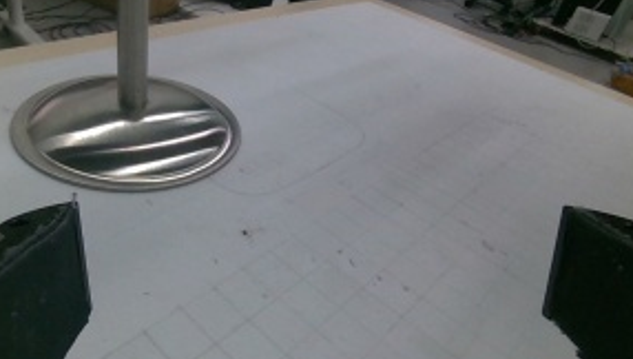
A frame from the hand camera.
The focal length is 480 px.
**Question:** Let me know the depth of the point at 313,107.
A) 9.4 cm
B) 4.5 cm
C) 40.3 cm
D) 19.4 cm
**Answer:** C

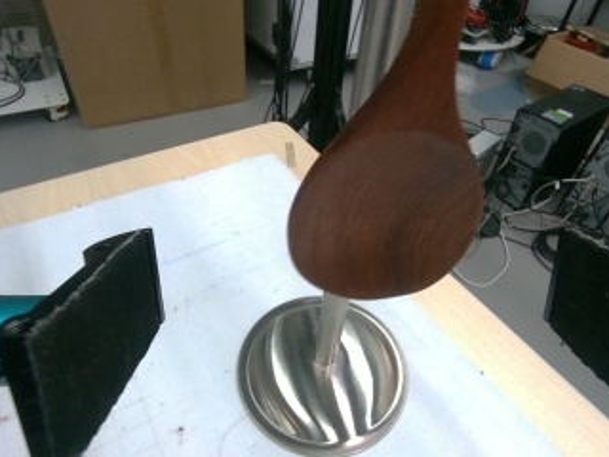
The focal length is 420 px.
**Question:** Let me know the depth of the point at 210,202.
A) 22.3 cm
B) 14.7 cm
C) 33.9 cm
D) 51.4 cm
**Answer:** D

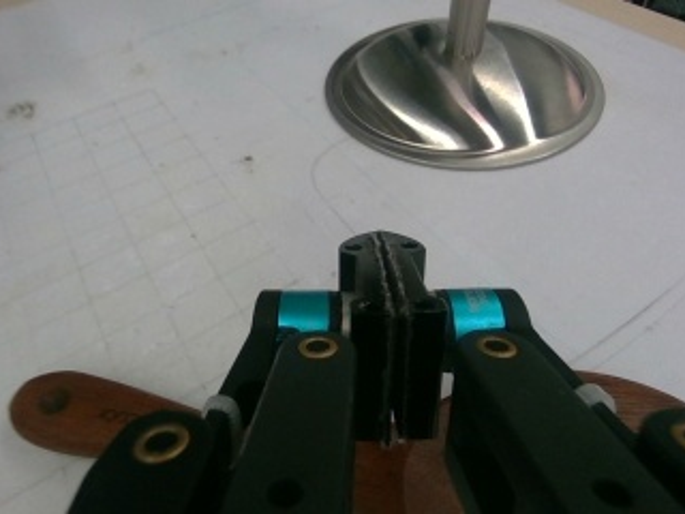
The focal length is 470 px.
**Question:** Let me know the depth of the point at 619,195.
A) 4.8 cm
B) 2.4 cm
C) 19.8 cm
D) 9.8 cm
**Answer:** C

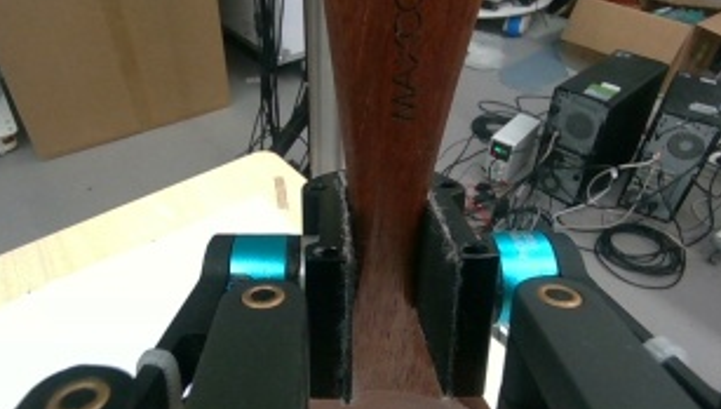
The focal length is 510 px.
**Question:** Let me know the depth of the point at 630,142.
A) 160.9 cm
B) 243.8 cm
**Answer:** A

